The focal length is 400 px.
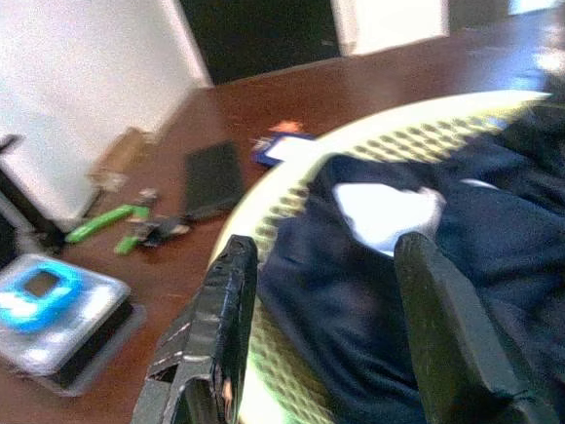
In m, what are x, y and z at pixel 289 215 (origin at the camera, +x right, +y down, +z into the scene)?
(0.005, 0.003, 0.284)

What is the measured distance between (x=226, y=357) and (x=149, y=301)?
32.8 centimetres

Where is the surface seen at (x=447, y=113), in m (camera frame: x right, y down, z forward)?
(0.126, -0.075, 0.302)

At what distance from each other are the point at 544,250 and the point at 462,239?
4.0 centimetres

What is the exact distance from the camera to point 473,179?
252 mm

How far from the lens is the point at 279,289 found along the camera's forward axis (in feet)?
0.74

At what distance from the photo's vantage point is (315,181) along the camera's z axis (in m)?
0.28

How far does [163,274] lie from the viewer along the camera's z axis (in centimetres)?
39.6

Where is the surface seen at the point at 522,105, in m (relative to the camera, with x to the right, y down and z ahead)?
(0.172, -0.076, 0.284)

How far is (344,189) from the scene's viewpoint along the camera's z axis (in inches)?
10.16

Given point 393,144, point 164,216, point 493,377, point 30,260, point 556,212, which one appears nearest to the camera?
point 493,377

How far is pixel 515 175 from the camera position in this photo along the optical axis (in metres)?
0.25

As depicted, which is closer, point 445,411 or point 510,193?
point 445,411

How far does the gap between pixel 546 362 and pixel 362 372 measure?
82 mm

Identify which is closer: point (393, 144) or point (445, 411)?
point (445, 411)

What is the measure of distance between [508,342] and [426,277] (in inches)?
0.81

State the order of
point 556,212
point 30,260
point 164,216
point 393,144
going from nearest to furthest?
point 556,212
point 393,144
point 30,260
point 164,216

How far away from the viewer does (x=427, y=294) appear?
8.3cm

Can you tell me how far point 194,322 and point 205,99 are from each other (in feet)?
2.49

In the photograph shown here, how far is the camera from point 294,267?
23.1cm

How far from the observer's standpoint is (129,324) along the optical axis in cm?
34.9

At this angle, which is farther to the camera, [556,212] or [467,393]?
[556,212]

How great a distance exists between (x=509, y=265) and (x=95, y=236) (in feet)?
1.47
